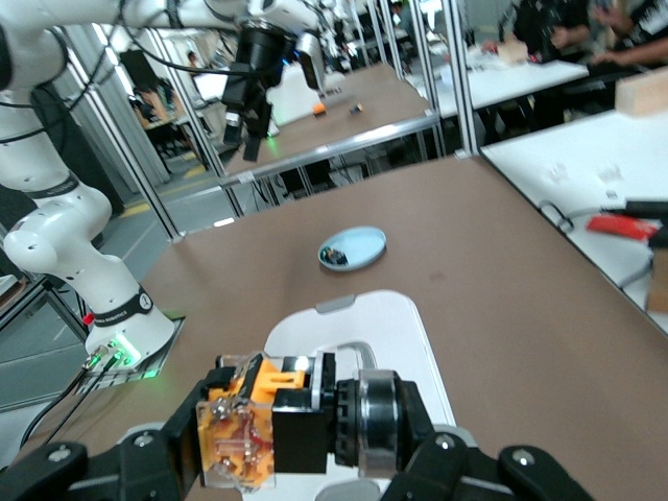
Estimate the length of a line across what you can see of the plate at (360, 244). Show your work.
True size ≈ 18.0 cm
Edge pixels: (320, 260), (385, 238)
Apparent size = √((385 - 320)² + (260 - 238)²) = 69 px
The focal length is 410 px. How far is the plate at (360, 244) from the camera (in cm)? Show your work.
Distance = focal length × true size / apparent size = 410 × 18.0 / 69 = 107.0 cm
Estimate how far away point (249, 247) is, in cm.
129.8
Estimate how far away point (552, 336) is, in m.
0.66
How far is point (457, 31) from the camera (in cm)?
123.3
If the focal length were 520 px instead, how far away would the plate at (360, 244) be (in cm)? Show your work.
Distance = focal length × true size / apparent size = 520 × 18.0 / 69 = 135.7 cm
